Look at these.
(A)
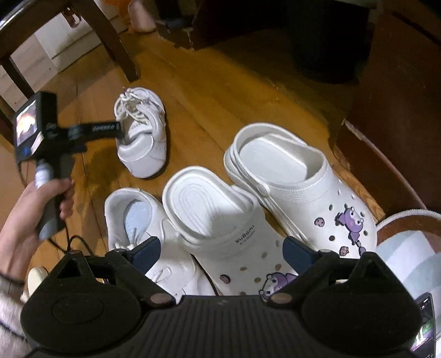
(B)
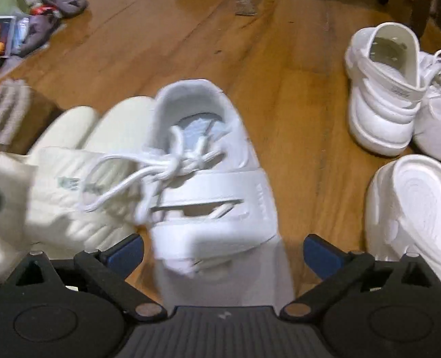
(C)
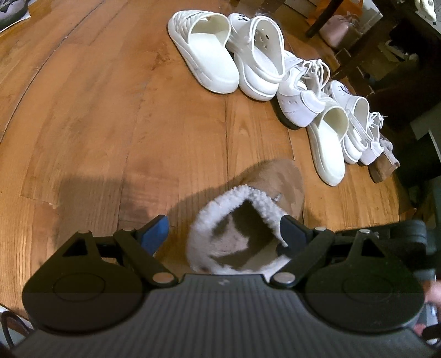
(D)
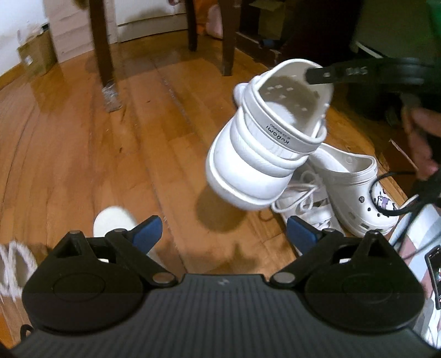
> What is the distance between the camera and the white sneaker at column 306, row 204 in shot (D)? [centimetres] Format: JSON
{"estimate_cm": 29.1}
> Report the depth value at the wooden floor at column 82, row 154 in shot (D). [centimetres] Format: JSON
{"estimate_cm": 44.3}
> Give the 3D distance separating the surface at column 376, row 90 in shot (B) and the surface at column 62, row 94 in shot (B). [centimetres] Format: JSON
{"estimate_cm": 53.4}
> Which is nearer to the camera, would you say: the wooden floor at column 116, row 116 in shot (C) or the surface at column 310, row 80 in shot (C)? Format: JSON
{"estimate": "wooden floor at column 116, row 116 in shot (C)"}
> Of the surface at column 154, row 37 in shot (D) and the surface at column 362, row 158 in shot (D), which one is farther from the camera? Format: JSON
{"estimate": "surface at column 154, row 37 in shot (D)"}
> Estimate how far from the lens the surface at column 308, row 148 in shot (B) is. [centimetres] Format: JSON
{"estimate_cm": 29.3}
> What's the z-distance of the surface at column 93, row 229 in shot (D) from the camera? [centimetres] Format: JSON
{"estimate_cm": 33.1}
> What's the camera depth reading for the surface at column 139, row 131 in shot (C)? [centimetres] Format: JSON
{"estimate_cm": 25.0}
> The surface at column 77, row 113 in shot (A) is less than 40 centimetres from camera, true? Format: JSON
{"estimate": false}
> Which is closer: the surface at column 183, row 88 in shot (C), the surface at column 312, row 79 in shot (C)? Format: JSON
{"estimate": "surface at column 183, row 88 in shot (C)"}
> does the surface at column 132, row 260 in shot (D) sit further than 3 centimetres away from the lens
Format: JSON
{"estimate": true}
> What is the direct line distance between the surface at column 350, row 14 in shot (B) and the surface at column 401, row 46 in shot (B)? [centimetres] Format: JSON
{"estimate_cm": 42.8}
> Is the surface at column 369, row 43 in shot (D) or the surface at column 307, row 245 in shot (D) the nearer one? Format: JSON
{"estimate": "surface at column 307, row 245 in shot (D)"}
